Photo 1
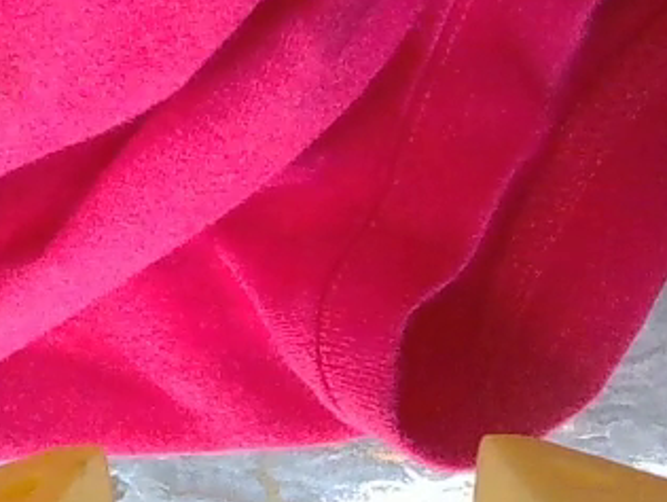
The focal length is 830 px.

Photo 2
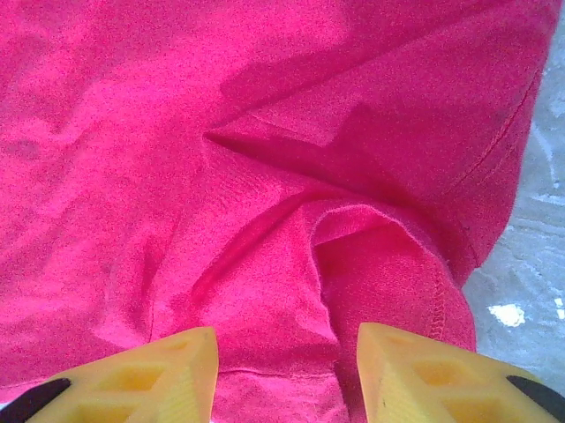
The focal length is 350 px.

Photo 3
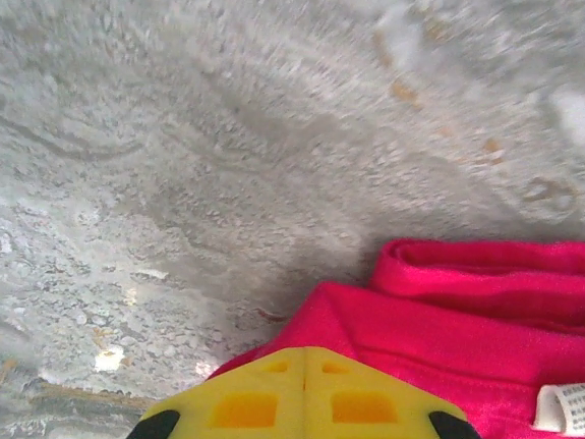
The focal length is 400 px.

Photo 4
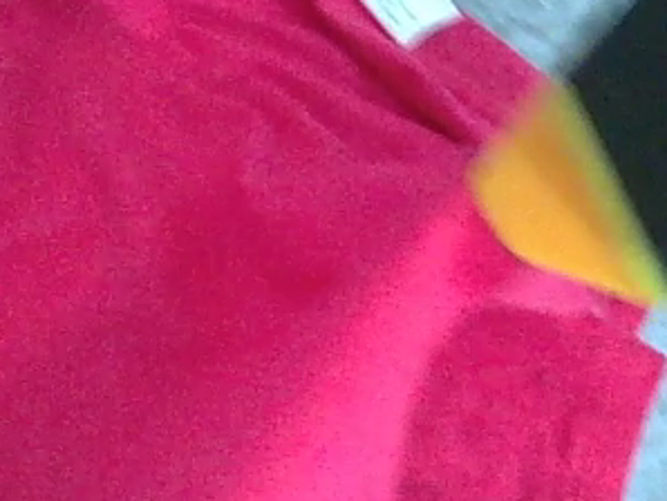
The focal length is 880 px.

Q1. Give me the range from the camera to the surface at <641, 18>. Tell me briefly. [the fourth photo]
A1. Roughly 4.0 inches from the viewpoint.

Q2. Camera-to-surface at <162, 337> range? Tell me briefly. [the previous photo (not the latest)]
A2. Close to 5.0 inches.

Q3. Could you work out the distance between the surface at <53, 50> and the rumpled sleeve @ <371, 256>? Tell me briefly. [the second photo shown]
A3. I'd say 8.0 inches.

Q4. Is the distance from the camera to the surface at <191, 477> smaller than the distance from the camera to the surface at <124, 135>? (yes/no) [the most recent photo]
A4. yes

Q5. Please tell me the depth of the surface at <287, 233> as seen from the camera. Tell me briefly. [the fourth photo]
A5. 9.6 inches.

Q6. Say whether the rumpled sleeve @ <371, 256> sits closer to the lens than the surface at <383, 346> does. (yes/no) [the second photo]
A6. no

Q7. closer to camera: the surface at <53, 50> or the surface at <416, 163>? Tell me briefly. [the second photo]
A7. That would be the surface at <416, 163>.

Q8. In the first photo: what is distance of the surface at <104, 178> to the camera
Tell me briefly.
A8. Around 5.5 inches.

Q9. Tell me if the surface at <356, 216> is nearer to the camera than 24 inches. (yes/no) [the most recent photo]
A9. yes

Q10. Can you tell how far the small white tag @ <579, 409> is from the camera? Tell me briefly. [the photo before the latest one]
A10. 4.4 inches from the camera.

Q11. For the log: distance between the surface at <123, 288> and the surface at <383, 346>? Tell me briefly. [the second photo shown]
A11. The distance is about 6.2 inches.

